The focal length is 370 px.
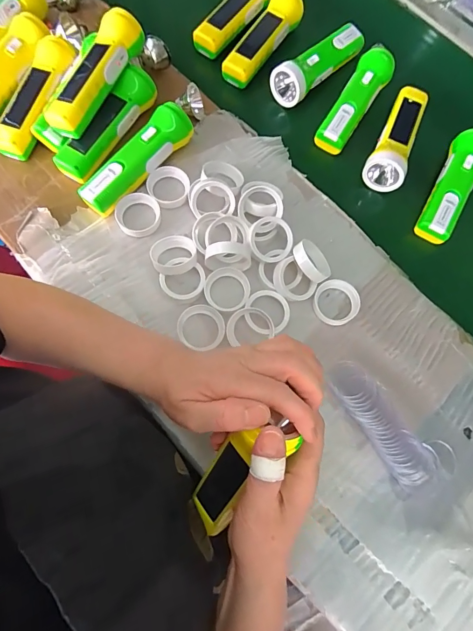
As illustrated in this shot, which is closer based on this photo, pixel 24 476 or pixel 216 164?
pixel 24 476

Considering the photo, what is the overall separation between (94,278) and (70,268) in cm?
3.1

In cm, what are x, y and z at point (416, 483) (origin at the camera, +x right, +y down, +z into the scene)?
(18.7, 17.5, 38.6)

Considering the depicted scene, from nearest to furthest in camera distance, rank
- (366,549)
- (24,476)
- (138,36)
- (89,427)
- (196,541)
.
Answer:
(24,476)
(89,427)
(196,541)
(366,549)
(138,36)

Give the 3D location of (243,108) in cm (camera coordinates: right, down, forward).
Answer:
(1.1, -32.1, 57.6)

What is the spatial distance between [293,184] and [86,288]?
0.962ft

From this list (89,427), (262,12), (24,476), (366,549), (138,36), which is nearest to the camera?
(24,476)

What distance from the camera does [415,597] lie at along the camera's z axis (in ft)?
1.20

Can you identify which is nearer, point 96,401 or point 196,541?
point 96,401

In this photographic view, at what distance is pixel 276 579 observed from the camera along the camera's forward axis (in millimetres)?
271

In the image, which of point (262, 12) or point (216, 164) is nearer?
point (216, 164)

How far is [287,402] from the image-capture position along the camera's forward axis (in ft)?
0.84

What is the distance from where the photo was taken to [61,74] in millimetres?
461

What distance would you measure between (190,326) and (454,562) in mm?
369

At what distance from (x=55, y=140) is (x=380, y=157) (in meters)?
0.40

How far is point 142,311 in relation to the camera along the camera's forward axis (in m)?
0.42

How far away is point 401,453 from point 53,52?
2.066 feet

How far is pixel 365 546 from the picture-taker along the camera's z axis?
37.7 cm

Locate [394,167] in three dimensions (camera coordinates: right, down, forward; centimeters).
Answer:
(20.0, -18.8, 47.0)

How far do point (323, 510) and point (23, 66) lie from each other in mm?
626

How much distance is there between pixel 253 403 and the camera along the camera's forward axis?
257 millimetres

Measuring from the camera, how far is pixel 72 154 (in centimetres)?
44.1

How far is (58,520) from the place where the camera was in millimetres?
200
